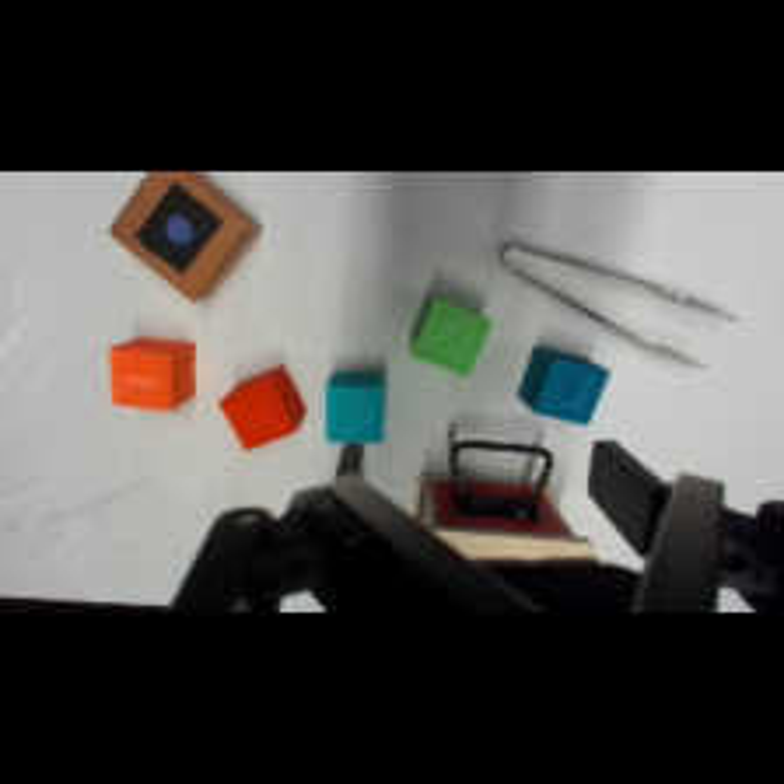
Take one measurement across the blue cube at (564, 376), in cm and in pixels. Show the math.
Actual span ≈ 5.8 cm
Endpoints: (552, 415), (572, 355)
Span in the image = √((572 - 552)² + (415 - 355)²) = 63 px
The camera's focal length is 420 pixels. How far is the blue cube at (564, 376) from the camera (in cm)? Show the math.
Distance from the camera = focal length × actual span / span in the image = 420 × 5.8 / 63 = 38.7 cm
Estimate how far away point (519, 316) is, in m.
0.422
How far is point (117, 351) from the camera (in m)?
0.373
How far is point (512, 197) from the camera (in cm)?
39.0
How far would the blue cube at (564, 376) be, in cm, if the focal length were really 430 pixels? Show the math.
Distance from the camera = focal length × actual span / span in the image = 430 × 5.8 / 63 = 39.6 cm
